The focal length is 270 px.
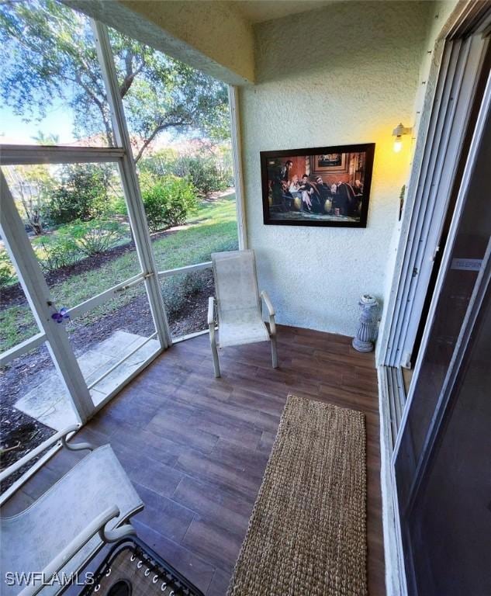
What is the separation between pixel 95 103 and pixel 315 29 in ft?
5.56

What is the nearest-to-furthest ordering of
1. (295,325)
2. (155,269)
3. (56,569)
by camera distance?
(56,569) → (155,269) → (295,325)

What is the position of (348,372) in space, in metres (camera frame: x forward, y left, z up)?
(2.36, -0.91, -0.66)

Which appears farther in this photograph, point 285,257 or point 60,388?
point 285,257

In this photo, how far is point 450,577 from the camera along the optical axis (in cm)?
75

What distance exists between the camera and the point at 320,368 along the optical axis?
7.97 feet

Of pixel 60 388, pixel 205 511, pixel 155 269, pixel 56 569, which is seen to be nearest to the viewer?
pixel 56 569

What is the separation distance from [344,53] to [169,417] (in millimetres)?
3013

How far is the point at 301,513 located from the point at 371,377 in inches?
49.4

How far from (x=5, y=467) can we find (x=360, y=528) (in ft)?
6.37

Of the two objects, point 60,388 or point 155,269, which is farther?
point 155,269

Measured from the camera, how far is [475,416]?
71cm

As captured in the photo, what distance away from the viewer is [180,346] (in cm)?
284

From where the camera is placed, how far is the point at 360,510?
4.66 ft

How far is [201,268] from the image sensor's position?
9.38ft

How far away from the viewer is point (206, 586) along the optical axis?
3.95 ft

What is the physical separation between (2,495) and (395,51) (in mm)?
3787

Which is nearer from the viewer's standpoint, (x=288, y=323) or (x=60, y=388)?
(x=60, y=388)

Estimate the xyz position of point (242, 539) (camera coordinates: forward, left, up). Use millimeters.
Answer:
(1348, 16, -1213)

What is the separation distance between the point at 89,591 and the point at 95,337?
56.5 inches

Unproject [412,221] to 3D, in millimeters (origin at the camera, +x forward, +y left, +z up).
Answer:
(1757, -1091, 500)

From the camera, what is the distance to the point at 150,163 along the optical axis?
2.21 m

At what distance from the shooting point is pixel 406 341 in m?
2.12
